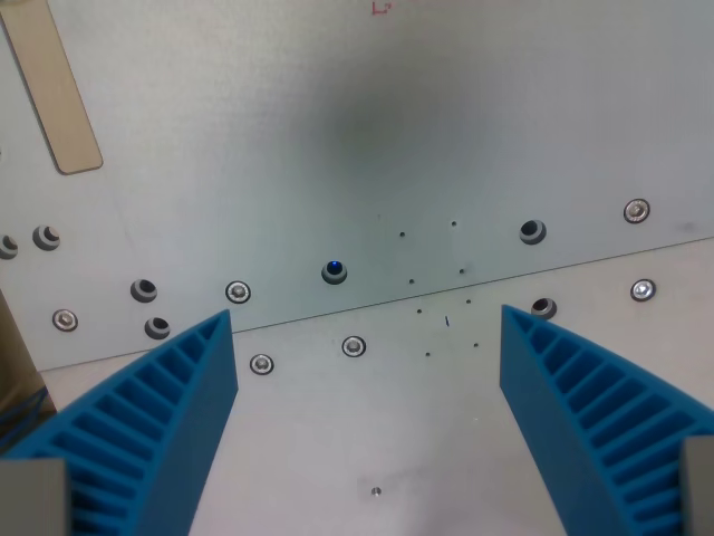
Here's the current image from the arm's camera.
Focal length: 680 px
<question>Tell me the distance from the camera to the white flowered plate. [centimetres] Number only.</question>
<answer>not in frame</answer>
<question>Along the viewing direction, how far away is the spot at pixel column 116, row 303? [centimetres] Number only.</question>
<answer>48.0</answer>
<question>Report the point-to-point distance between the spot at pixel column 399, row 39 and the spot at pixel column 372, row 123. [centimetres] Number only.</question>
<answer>5.3</answer>
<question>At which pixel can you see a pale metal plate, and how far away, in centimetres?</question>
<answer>column 368, row 134, 43.7 centimetres</answer>
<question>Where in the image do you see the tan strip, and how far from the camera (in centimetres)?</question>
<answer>column 54, row 84, 42.3 centimetres</answer>
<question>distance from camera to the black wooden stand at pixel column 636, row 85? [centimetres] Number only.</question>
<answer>can't see any black wooden stand</answer>
